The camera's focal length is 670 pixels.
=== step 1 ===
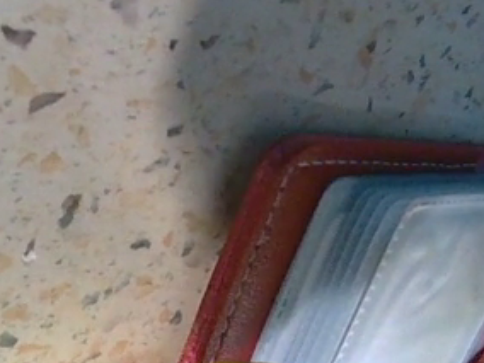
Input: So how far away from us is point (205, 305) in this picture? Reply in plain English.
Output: From the lens, point (205, 305) is about 9.1 centimeters away.
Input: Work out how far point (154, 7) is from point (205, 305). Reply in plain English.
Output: The vector from point (154, 7) to point (205, 305) has a length of 4.2 centimeters.
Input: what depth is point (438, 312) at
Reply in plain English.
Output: Point (438, 312) is at a depth of 12.1 centimeters.
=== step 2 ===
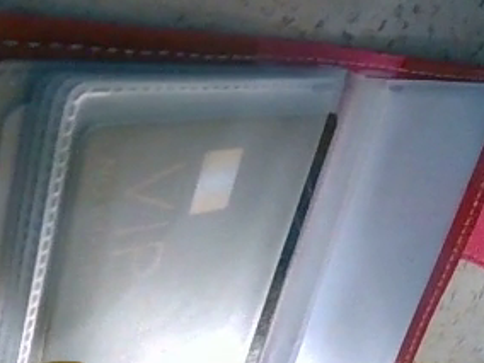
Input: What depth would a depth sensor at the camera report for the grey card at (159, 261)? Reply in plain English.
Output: From the lens, the grey card at (159, 261) is about 10.2 centimeters away.
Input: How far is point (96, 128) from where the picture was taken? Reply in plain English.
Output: From the lens, point (96, 128) is about 8.3 centimeters away.
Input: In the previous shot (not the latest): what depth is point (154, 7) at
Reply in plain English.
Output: The camera sees point (154, 7) at a depth of 6.8 centimeters.
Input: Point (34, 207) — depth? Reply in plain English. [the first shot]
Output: Relative to the camera, point (34, 207) sits at a depth of 7.1 centimeters.
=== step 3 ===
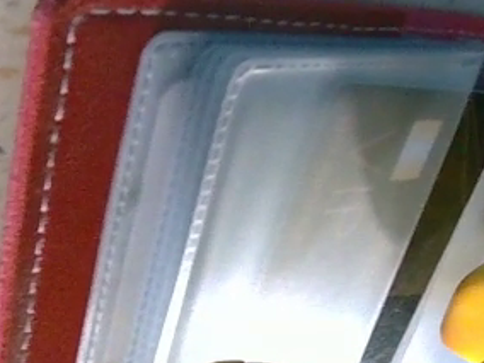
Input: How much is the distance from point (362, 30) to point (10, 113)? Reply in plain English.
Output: The estimated distance from point (10, 113) to point (362, 30) is 4.9 centimeters.
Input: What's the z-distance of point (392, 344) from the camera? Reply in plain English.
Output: The camera sees point (392, 344) at a depth of 14.3 centimeters.
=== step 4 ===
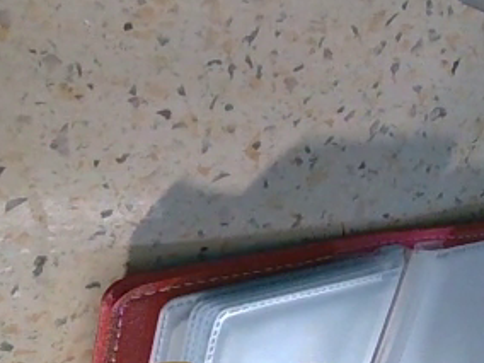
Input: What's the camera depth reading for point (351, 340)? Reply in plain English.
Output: The estimated depth of point (351, 340) from the camera is 16.3 centimeters.
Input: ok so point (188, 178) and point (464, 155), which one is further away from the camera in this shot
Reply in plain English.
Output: Of point (188, 178) and point (464, 155), the more remote from the camera is point (464, 155).
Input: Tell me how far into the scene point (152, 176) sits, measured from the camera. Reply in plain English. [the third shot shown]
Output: Point (152, 176) appears at a camera distance of 8.2 centimeters.
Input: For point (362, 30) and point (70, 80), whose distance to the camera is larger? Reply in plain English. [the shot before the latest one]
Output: In terms of distance to the camera, between point (362, 30) and point (70, 80) the larger belongs to point (362, 30).
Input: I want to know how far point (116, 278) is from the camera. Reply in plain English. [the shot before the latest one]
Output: Point (116, 278) is at a depth of 8.7 centimeters.
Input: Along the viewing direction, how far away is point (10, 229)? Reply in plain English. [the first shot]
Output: The camera sees point (10, 229) at a depth of 7.1 centimeters.
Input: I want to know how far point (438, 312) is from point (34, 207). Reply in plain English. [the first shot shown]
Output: As the crow flies, point (438, 312) to point (34, 207) is 7.9 centimeters.
